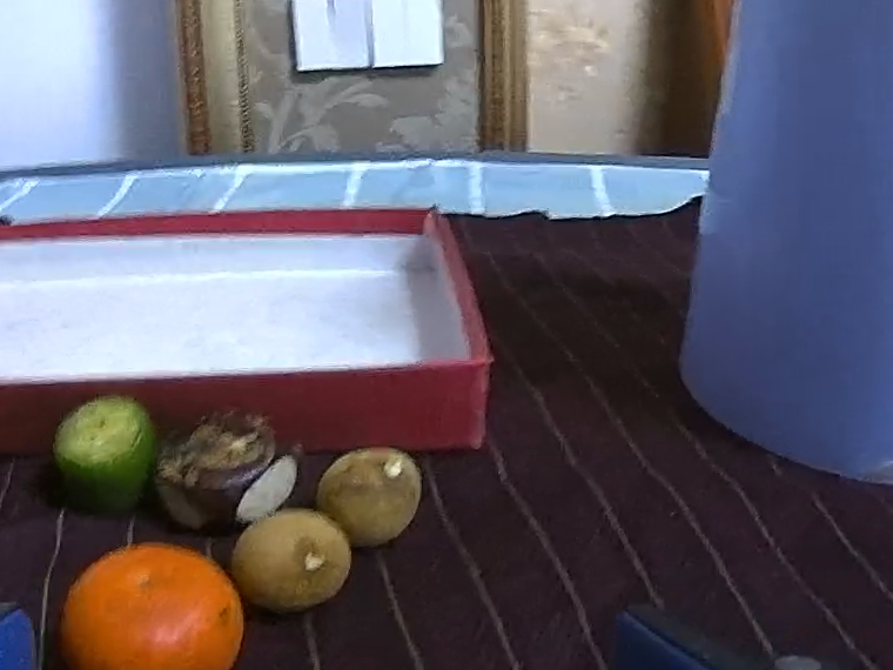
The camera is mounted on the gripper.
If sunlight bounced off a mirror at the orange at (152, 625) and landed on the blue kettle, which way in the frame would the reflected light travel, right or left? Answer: Right.
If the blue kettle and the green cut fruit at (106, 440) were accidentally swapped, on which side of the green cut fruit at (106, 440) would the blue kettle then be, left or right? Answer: Left.
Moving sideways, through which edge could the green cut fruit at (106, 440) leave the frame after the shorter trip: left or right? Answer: Left.
